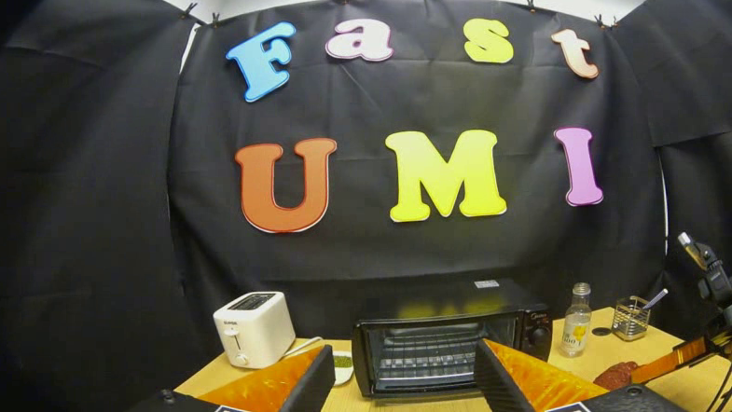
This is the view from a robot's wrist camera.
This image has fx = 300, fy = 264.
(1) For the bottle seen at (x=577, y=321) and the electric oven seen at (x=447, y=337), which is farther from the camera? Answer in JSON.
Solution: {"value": "electric oven"}
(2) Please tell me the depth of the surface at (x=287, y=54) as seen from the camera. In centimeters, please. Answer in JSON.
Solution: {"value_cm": 89.8}
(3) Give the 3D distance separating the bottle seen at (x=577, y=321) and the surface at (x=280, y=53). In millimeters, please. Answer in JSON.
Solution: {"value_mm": 1238}
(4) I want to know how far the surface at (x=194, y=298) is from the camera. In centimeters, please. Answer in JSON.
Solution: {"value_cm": 84.6}
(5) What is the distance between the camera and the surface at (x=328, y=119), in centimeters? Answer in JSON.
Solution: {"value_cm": 89.0}
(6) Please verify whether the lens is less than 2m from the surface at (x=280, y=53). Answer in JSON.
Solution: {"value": true}
